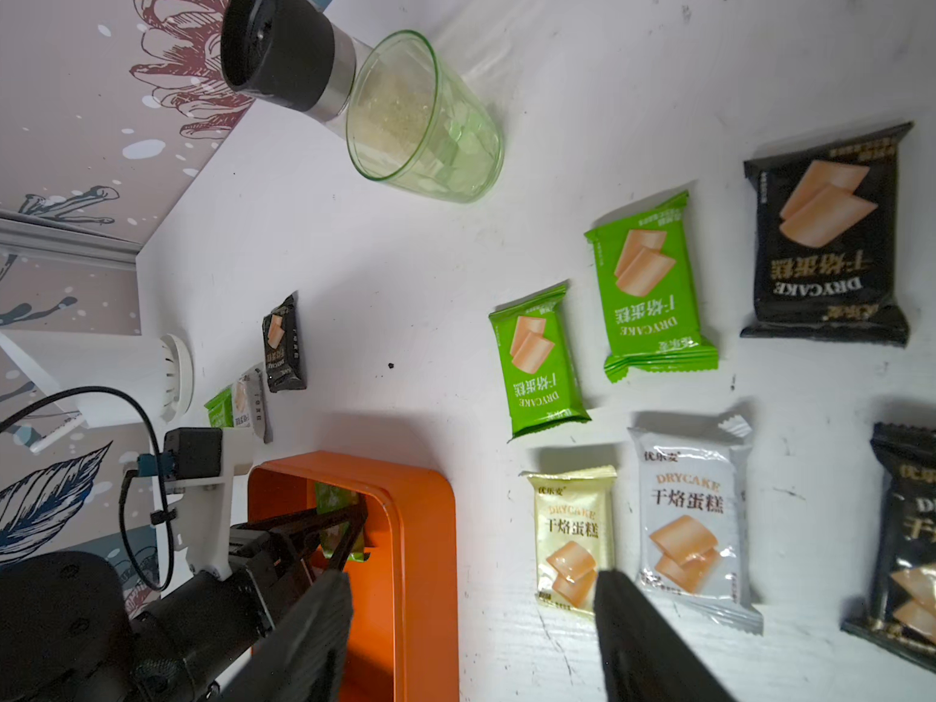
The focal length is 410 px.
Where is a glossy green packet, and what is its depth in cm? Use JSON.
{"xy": [658, 341], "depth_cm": 20.1}
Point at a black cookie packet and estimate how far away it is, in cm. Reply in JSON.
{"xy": [828, 190], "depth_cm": 16.4}
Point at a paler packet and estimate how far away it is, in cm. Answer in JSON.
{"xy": [694, 566], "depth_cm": 19.1}
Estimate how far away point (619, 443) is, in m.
0.226
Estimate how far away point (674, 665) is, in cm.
6.5
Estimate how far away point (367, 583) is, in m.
0.346
